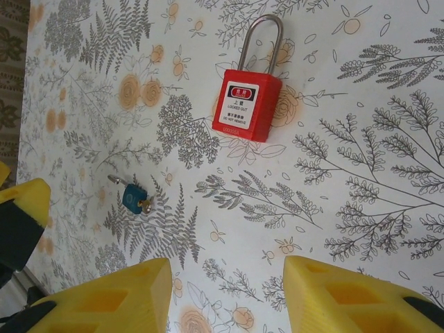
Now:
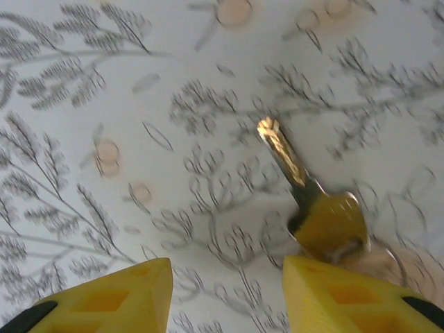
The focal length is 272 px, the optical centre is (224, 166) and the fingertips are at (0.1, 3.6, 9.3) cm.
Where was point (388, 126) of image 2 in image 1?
out of view
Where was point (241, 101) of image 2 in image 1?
out of view
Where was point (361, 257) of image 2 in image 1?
out of view
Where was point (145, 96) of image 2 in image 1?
out of view
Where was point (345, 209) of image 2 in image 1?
out of view
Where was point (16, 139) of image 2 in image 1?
[414, 111]
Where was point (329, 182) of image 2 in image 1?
out of view
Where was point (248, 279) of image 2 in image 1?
out of view
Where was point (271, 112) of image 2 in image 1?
out of view
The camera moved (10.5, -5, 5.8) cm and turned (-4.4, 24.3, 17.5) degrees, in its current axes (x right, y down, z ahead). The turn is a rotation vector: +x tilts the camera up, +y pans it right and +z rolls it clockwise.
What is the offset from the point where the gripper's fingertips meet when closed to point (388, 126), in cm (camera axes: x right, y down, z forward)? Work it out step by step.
Match in image 1: out of view, so can't triangulate
Depth by eye ≈ 8.1 cm
Right of the camera = (x - centre x) × depth / focal length = (388 - 224) × 8.1 / 272 = 4.9 cm
Down from the camera = (y - centre y) × depth / focal length = (126 - 166) × 8.1 / 272 = -1.2 cm
Offset = (right, down, depth) - fingertips = (4.9, -1.2, 8.1) - (0.1, 3.6, 9.3) = (4.8, -4.8, -1.2) cm
Between the fingers? no
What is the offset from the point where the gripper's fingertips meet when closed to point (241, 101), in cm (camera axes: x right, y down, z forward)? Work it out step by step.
Match in image 1: out of view, so can't triangulate
Depth by eye ≈ 8.8 cm
Right of the camera = (x - centre x) × depth / focal length = (241 - 224) × 8.8 / 272 = 0.6 cm
Down from the camera = (y - centre y) × depth / focal length = (101 - 166) × 8.8 / 272 = -2.1 cm
Offset = (right, down, depth) - fingertips = (0.6, -2.1, 8.8) - (0.1, 3.6, 9.3) = (0.5, -5.7, -0.5) cm
Between the fingers? no
